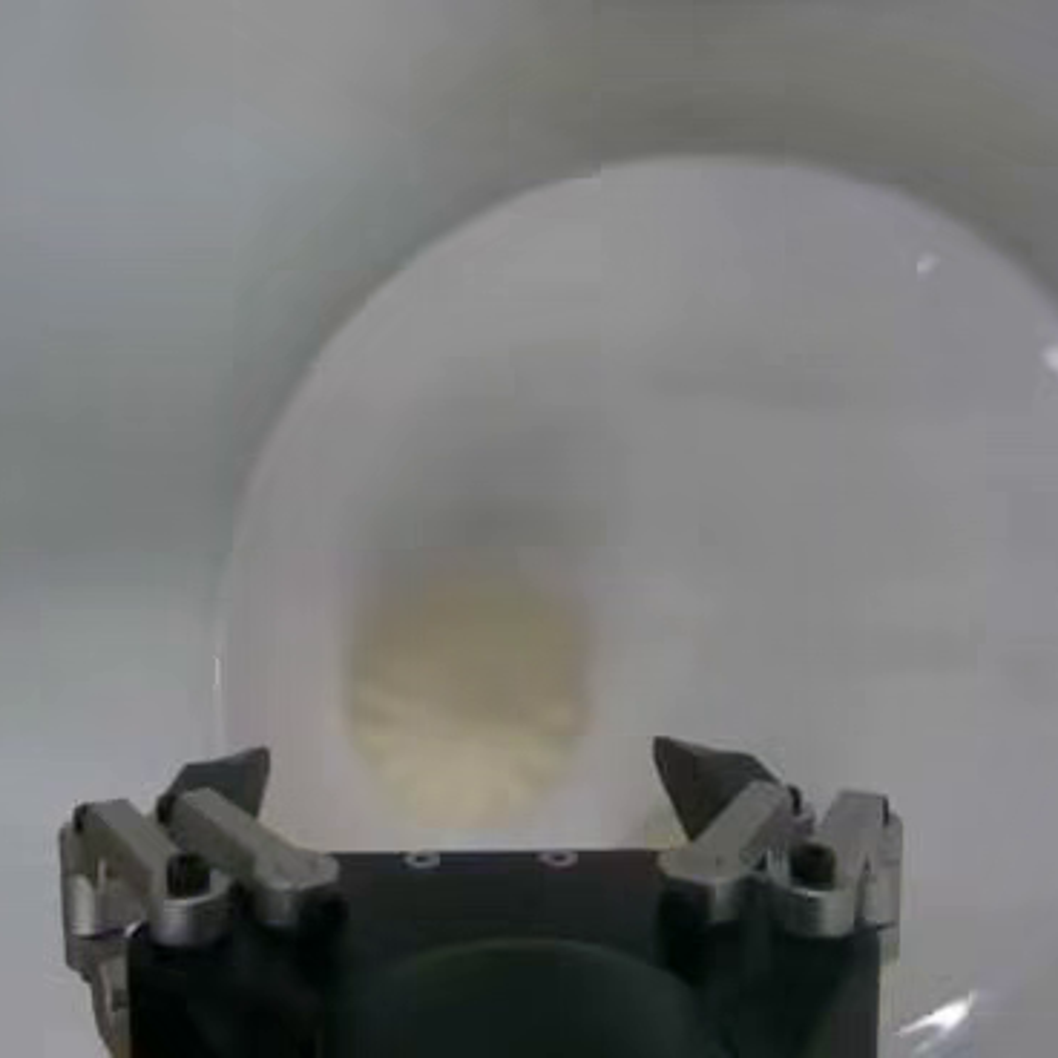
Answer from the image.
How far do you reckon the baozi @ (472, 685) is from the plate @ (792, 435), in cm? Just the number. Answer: 13.4
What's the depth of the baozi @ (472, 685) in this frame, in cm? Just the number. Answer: 31.2
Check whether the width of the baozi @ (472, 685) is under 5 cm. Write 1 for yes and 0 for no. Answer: 0
